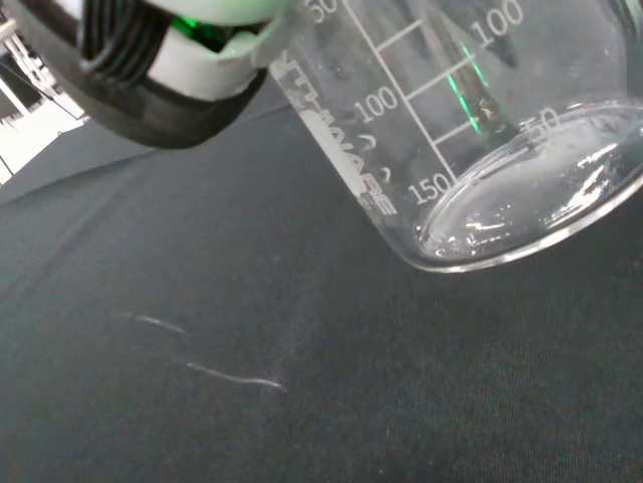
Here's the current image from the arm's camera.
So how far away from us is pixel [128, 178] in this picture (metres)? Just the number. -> 0.497
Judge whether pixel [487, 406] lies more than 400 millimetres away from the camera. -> No.
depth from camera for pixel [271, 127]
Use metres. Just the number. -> 0.439
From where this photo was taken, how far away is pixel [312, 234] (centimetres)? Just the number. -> 29.4
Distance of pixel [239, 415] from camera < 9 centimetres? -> No.
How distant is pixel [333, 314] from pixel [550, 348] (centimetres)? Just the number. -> 8.6
